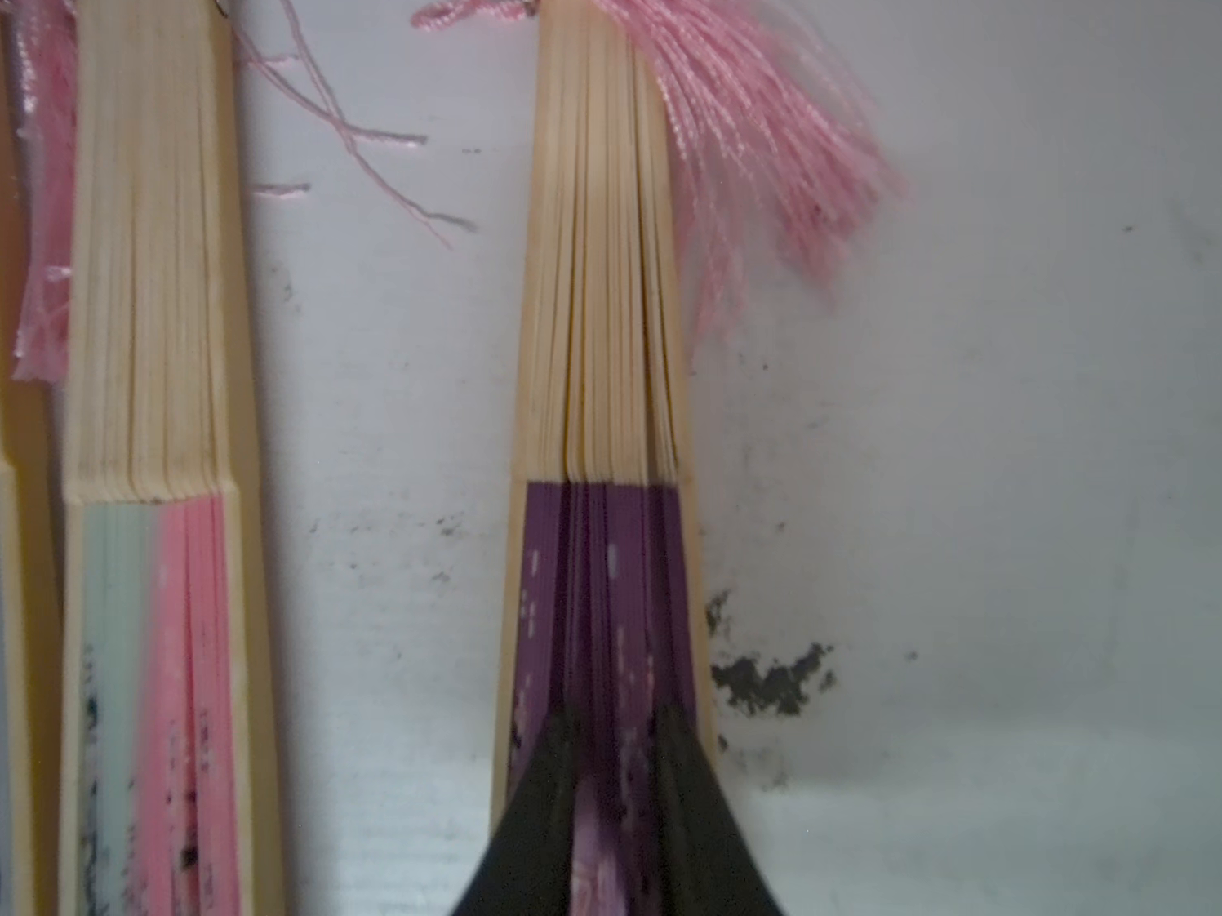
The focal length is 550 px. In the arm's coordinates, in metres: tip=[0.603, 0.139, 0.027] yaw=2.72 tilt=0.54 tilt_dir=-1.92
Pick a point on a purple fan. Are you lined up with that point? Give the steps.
Purple fan: at (598, 598)
Where the gripper would land: (617, 734)
Offset right in the image: about -0.003 m
Offset up in the image: about 0.023 m
Image right, in the arm's axes = (cos(yaw), sin(yaw)) = (cos(2.72), sin(2.72)) = (-0.912, 0.409)
Image up, in the arm's axes = (-sin(yaw), cos(yaw)) = (-0.409, -0.912)
Move = offset right * image right + offset up * image up = -0.003 * (-0.912, 0.409) + 0.023 * (-0.409, -0.912) = (-0.007, -0.022) m
Target = tip + move = (0.603, 0.139) + (-0.007, -0.022) = (0.596, 0.117) m
Length of the move = sqrt((-0.007)^2 + (-0.022)^2) = 0.023 m
Lined up (within 0.02 m)? 0.023 >= 0.02, so no
